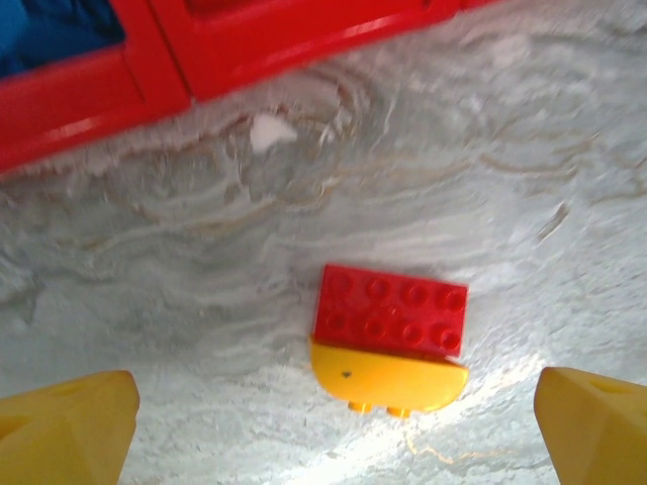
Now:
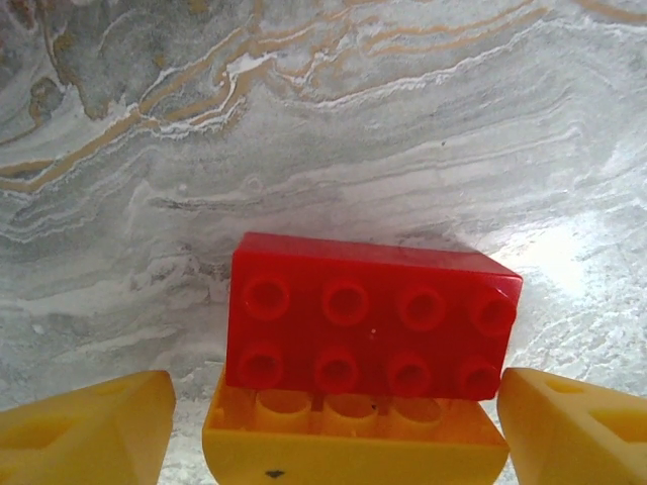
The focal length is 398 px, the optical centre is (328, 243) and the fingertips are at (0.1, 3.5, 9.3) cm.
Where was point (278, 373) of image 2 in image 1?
[345, 326]
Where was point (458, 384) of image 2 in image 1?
[440, 341]
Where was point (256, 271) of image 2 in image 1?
[335, 274]
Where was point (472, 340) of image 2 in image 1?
[446, 317]
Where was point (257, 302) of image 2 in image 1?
[335, 289]
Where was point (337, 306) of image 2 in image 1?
[375, 293]
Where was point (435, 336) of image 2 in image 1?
[426, 314]
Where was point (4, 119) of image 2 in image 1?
[211, 200]
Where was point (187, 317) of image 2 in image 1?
[286, 311]
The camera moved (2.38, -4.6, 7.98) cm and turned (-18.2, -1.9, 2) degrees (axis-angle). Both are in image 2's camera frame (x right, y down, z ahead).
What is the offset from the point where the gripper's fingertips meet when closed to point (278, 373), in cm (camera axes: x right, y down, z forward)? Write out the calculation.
Match in image 1: (345, 326)
Lens distortion: small
Without the rotation = (345, 326) rotated by (18.2, 1.9, -2) degrees = (359, 197)
Parallax in y = 197 - 373 = -176 px
Pixels from centre = 197 - 243 = -46 px
Depth = (focal length * move down - pixels from centre * move ahead) / parallax = (398 * (-4.6) - (-46) * 7.98) / (-176) = (-1830.8 - (-367.08)) / (-176) = -1463.72 / (-176) = 8.3 cm
Right of the camera = (x - centre x) * depth / focal length = (278 - 328) * 8.3 / 398 = -1.0 cm
Down from the camera = (y - centre y) * depth / focal length = (373 - 243) * 8.3 / 398 = 2.7 cm
From the fingertips = (right, down, depth) - fingertips = (-1.0, 2.7, 8.3) - (0.1, 3.5, 9.3) = (-1.1, -0.8, -1.0) cm
Between the fingers? maybe
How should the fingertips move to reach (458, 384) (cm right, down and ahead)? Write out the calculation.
Match in image 1: (440, 341)
Lens distortion: small
Without the rotation = (440, 341) rotated by (18.2, 1.9, -2) degrees = (453, 209)
Parallax in y = 209 - 384 = -175 px
Pixels from centre = 209 - 243 = -34 px
Depth = (focal length * move down - pixels from centre * move ahead) / parallax = (398 * (-4.6) - (-34) * 7.98) / (-175) = (-1830.8 - (-271.32)) / (-175) = -1559.48 / (-175) = 8.9 cm
Right of the camera = (x - centre x) * depth / focal length = (458 - 328) * 8.9 / 398 = 2.9 cm
Down from the camera = (y - centre y) * depth / focal length = (384 - 243) * 8.9 / 398 = 3.2 cm
From the fingertips = (right, down, depth) - fingertips = (2.9, 3.2, 8.9) - (0.1, 3.5, 9.3) = (2.8, -0.3, -0.4) cm
Between the fingers? maybe
